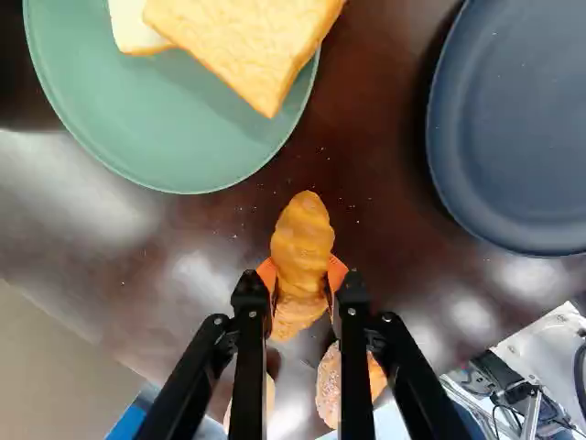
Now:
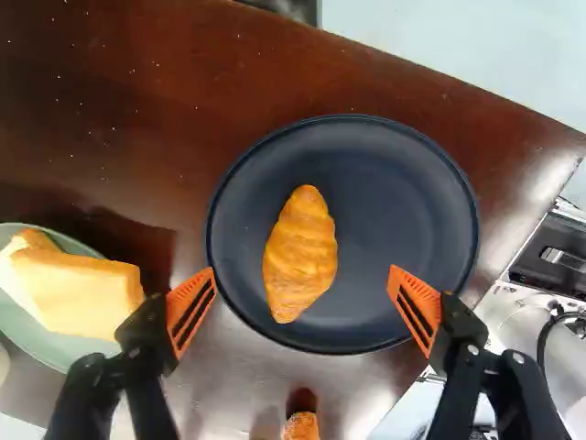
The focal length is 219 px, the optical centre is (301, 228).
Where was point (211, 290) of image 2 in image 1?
moved
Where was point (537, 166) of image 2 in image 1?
out of view
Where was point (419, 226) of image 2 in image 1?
out of view
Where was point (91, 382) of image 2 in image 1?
on the gripper
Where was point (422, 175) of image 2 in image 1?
out of view
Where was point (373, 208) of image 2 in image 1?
out of view
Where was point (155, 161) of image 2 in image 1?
out of view
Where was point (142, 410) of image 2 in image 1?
on the gripper
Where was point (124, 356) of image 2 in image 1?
on the gripper
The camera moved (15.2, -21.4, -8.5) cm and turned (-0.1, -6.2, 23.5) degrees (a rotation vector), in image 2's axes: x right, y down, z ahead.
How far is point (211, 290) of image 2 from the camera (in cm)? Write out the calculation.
Match in image 1: it moved, so can't triangulate
Depth by eye ≈ 17.4 cm
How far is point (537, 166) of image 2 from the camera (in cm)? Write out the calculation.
Match in image 1: out of view, so can't triangulate
Depth by eye ≈ 18.1 cm
